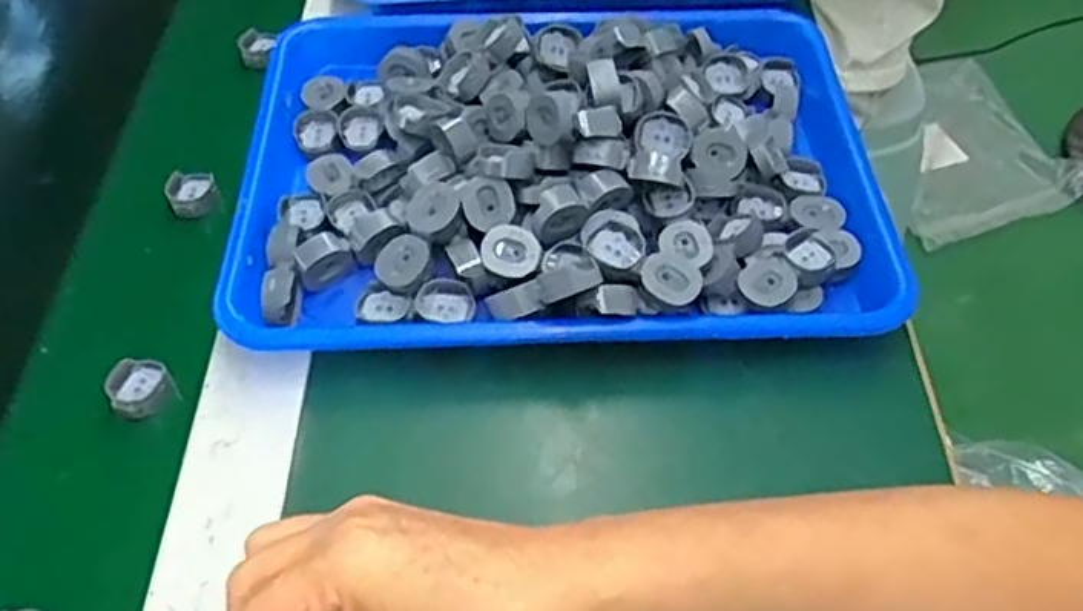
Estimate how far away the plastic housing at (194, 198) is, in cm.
52.3
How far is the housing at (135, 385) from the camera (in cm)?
44.4
